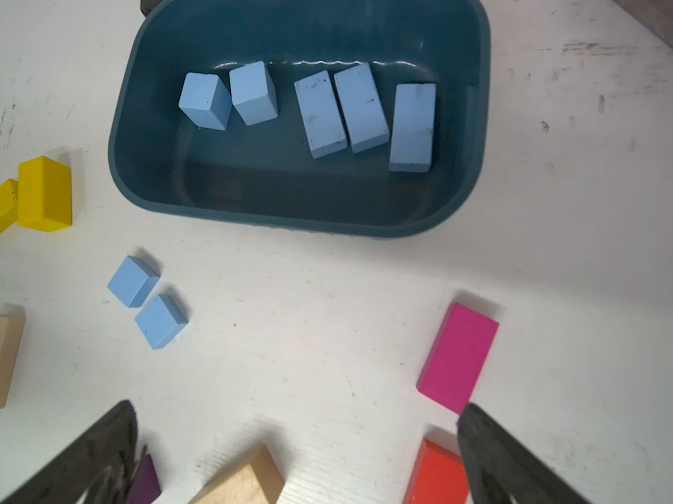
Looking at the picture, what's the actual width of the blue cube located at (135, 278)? It measures about 1.3in.
